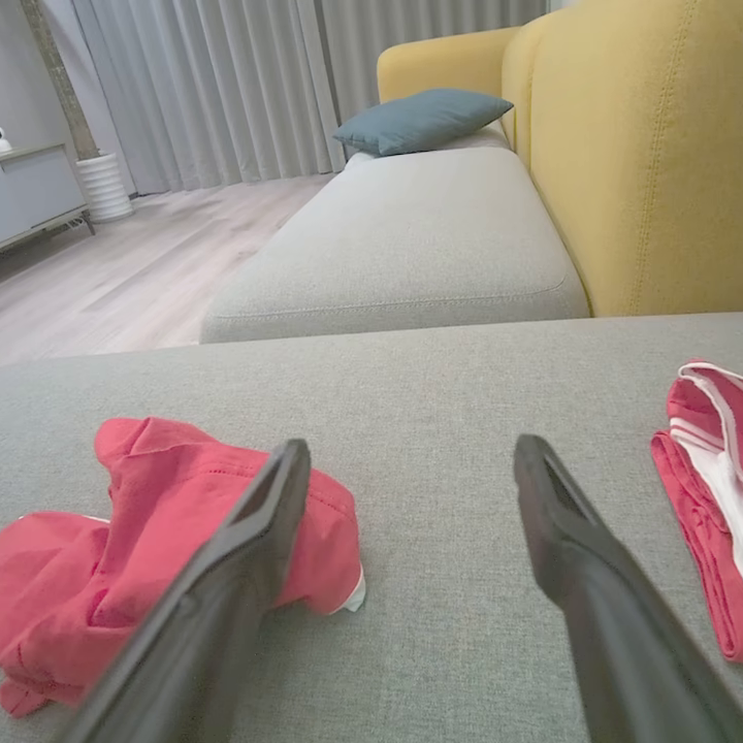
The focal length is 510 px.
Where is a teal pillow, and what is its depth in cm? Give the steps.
Pixel: (410, 125)
Opposite edges: (347, 144), (501, 98)
Size in pixels = √((501 - 347)² + (144 - 98)²) = 161 px
Actual size ≈ 53.0 cm
Depth = focal length × actual size / size in pixels = 510 × 53.0 / 161 = 167.9 cm
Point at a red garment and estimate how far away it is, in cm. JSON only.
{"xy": [79, 571], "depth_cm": 21.3}
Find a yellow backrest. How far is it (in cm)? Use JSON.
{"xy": [731, 122], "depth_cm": 46.5}
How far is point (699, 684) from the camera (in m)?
0.059
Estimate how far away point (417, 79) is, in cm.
250.1
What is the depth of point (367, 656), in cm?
23.2
